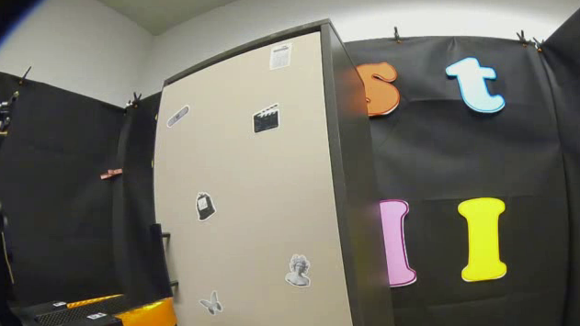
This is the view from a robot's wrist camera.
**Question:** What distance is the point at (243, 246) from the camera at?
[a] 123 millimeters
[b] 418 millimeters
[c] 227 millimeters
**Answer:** [b]

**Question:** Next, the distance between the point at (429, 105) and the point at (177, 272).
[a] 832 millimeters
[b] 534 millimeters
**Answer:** [a]

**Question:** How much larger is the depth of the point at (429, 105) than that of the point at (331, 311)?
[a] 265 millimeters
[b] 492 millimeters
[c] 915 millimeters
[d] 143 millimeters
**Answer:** [b]

